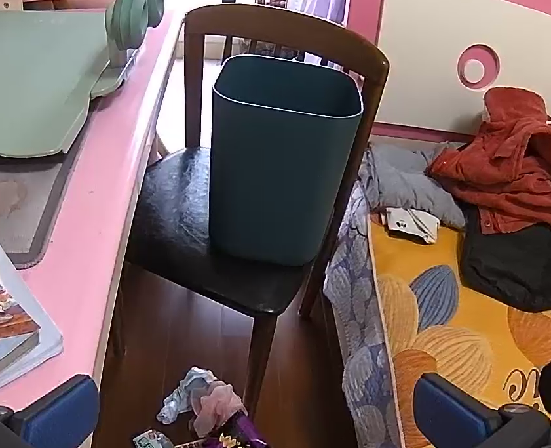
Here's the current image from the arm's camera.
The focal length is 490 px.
Estimate the distance from the camera to the surface at 529,313. around 87.6 centimetres
Tell me the distance from the camera to the surface at 391,334. around 80.8 centimetres
How much is the distance from the surface at 152,92 to the surface at 149,105? around 4.2 centimetres
Which object, the surface at 28,358 or the surface at 149,105, has more distance to the camera? the surface at 149,105
For this image, determine the depth of the surface at 420,148. around 116.4 centimetres
Quick one: depth of the surface at 152,92? around 66.5 centimetres
